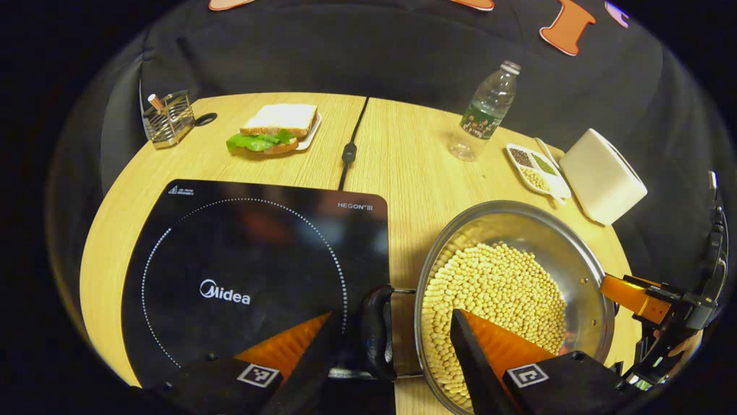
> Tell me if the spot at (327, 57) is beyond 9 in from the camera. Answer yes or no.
yes
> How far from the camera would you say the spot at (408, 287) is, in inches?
7.0 in
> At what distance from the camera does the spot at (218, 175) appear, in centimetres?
23.0 cm
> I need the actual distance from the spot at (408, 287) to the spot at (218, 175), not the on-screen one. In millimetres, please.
247 mm
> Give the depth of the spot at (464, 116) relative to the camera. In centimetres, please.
28.8 cm
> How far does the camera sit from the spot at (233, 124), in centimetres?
30.4 cm
